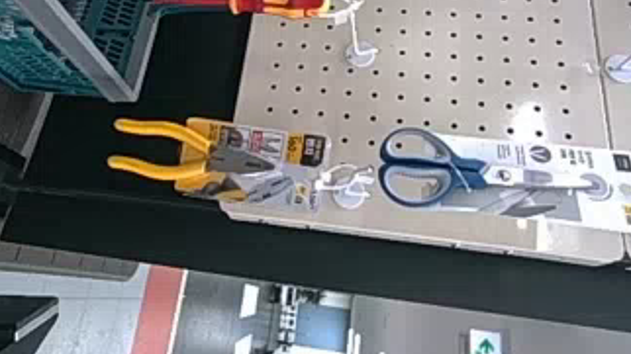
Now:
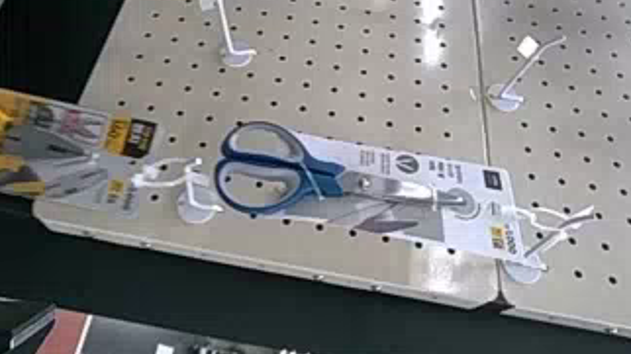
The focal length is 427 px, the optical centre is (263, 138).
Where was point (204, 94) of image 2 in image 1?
[338, 95]
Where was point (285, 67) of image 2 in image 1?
[406, 61]
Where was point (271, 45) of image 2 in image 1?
[390, 41]
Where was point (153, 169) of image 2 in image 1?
[328, 174]
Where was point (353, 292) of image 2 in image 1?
[488, 256]
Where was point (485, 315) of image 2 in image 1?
[610, 271]
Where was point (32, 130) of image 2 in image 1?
[230, 150]
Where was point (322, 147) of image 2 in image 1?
[463, 145]
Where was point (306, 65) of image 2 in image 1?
[425, 57]
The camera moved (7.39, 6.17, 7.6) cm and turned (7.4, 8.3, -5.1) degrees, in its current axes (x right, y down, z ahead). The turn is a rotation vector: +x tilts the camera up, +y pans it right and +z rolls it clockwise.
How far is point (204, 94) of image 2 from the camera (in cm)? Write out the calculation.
In image 1: (338, 95)
Lens distortion: small
With the camera's turn undone = (338, 95) rotated by (-7.4, -8.3, 5.1) degrees = (276, 155)
Parallax in x = 276 - 204 = 72 px
Pixels from centre = 276 - 263 = 13 px
Depth = (focal length * move right - pixels from centre * move ahead) / parallax = (427 * 7.39 - 13 * 7.6) / 72 = (3155.53 - 98.8) / 72 = 3056.73 / 72 = 42.5 cm
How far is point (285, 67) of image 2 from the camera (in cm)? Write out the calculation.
In image 1: (406, 61)
Lens distortion: small
With the camera's turn undone = (406, 61) rotated by (-7.4, -8.3, 5.1) degrees = (342, 128)
Parallax in y = 128 - 67 = 61 px
Pixels from centre = 128 - 138 = -10 px
Depth = (focal length * move down - pixels from centre * move ahead) / parallax = (427 * 6.17 - (-10) * 7.6) / 61 = (2634.59 - (-76)) / 61 = 2710.59 / 61 = 44.4 cm
